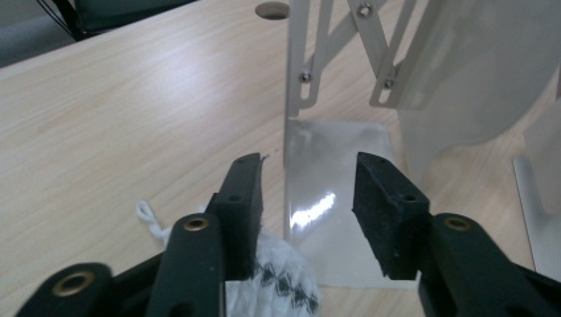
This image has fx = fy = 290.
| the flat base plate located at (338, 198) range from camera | 209 millimetres. |
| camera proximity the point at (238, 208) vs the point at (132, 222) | The point at (238, 208). |
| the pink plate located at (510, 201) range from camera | Can't see any pink plate. |
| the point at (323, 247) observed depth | 189 millimetres. |
